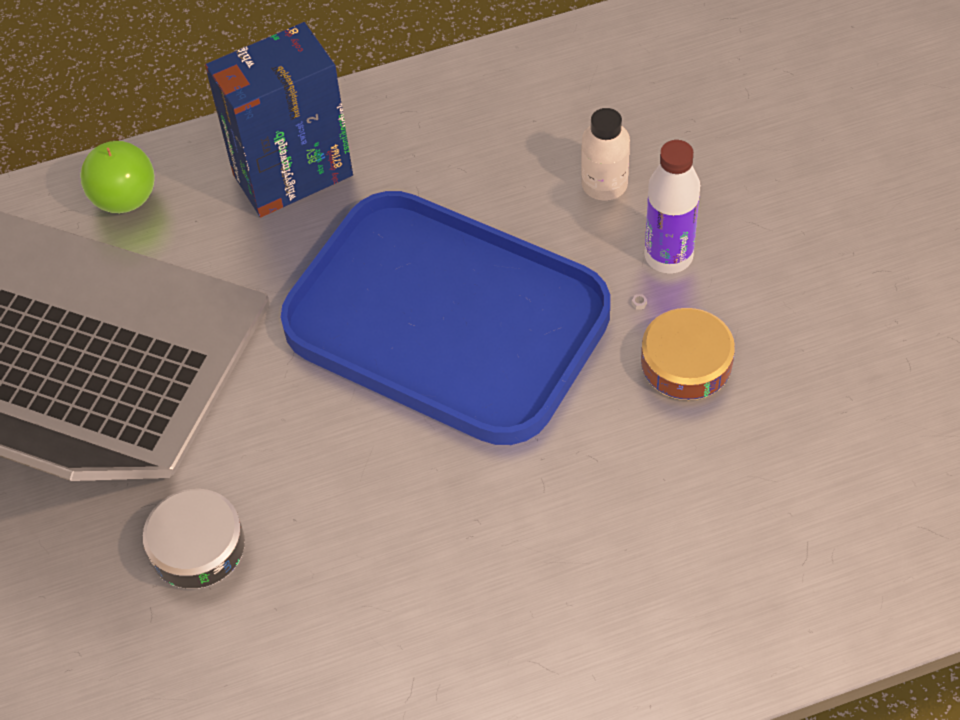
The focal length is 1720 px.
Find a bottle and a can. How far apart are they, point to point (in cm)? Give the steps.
Bottle: pixel (605, 155), depth: about 166.2 cm
Can: pixel (194, 538), depth: about 148.7 cm
Offset across the image: about 51.0 cm
Depth offset = 166.2 - 148.7 = 17.5 cm
Distance = sqrt(offset across the image^2 + depth offset^2) = sqrt(51.0^2 + 17.5^2) = 53.9 cm
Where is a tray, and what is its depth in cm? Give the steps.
Location: (447, 316)
Edge pixels: (317, 254), (578, 374)
Size in the image = sqrt((578 - 317)^2 + (374 - 254)^2) = 287 px
Actual size: about 28.7 cm
Distance = focal length * actual size / size in the image = 1720 * 28.7 / 287 = 172.0 cm
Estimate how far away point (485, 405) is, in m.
1.587
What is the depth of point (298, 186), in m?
1.717
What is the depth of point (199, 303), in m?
1.654
